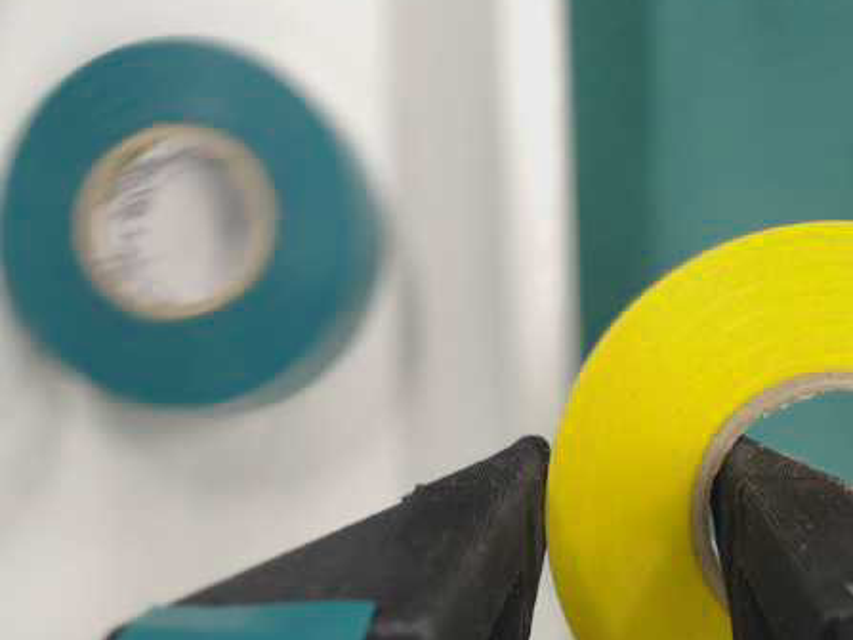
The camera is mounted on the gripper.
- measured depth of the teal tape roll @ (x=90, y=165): 23.3 centimeters
